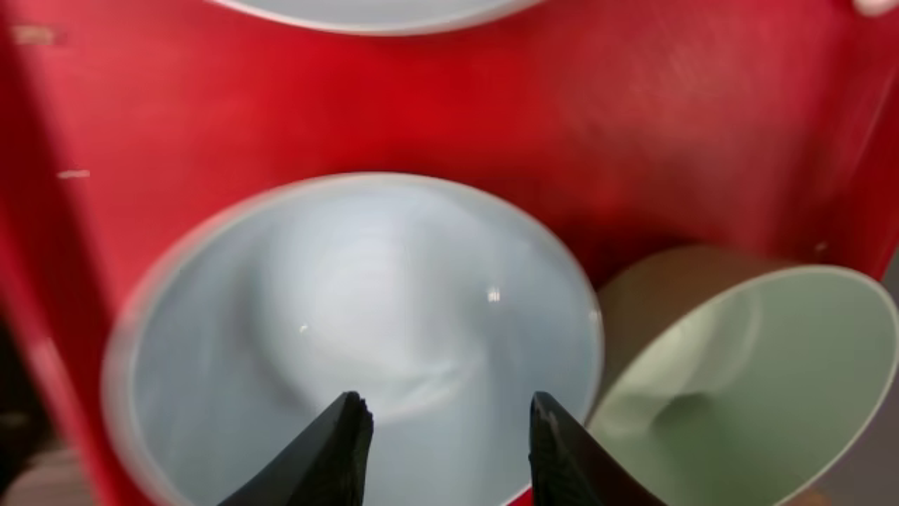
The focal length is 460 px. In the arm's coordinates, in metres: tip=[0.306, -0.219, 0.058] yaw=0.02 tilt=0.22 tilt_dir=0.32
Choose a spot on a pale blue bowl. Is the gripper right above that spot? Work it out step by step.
Pale blue bowl: pixel (351, 323)
Spot straight below the gripper: (409, 285)
Error right in the picture ≈ -0.019 m
Error up in the picture ≈ -0.013 m
Picture right, in the arm's axes = (cos(yaw), sin(yaw)) = (cos(0.02), sin(0.02)) = (1.000, 0.020)
Picture up, in the arm's axes = (-sin(yaw), cos(yaw)) = (-0.020, 1.000)
Move = error right × picture right + error up × picture up = -0.019 × (1.000, 0.020) + (-0.013) × (-0.020, 1.000) = (-0.019, -0.013) m
New position = tip + move = (0.306, -0.219) + (-0.019, -0.013) = (0.287, -0.232) m
Length of the move = √((-0.019)² + (-0.013)²) = 0.023 m
Lined up (within 0.02 m)? 0.023 ≥ 0.02, so no
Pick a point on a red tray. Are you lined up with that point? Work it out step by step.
Red tray: pixel (634, 127)
Spot straight below the gripper: (409, 285)
Error right in the picture ≈ 0.075 m
Error up in the picture ≈ 0.051 m
Picture right, in the arm's axes = (cos(yaw), sin(yaw)) = (cos(0.02), sin(0.02)) = (1.000, 0.020)
Picture up, in the arm's axes = (-sin(yaw), cos(yaw)) = (-0.020, 1.000)
Move = error right × picture right + error up × picture up = 0.075 × (1.000, 0.020) + 0.051 × (-0.020, 1.000) = (0.074, 0.052) m
New position = tip + move = (0.306, -0.219) + (0.074, 0.052) = (0.380, -0.167) m
Length of the move = √(0.074² + 0.052²) = 0.090 m
Lined up (within 0.02 m)? 0.090 ≥ 0.02, so no
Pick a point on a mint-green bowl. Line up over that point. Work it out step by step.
Mint-green bowl: pixel (760, 380)
Spot straight below the gripper: (409, 285)
Error right in the picture ≈ 0.146 m
Error up in the picture ≈ -0.052 m
Picture right, in the arm's axes = (cos(yaw), sin(yaw)) = (cos(0.02), sin(0.02)) = (1.000, 0.020)
Picture up, in the arm's axes = (-sin(yaw), cos(yaw)) = (-0.020, 1.000)
Move = error right × picture right + error up × picture up = 0.146 × (1.000, 0.020) + (-0.052) × (-0.020, 1.000) = (0.147, -0.049) m
New position = tip + move = (0.306, -0.219) + (0.147, -0.049) = (0.453, -0.268) m
Length of the move = √(0.147² + (-0.049)²) = 0.155 m
Lined up already (within 0.02 m)? 0.155 ≥ 0.02, so no
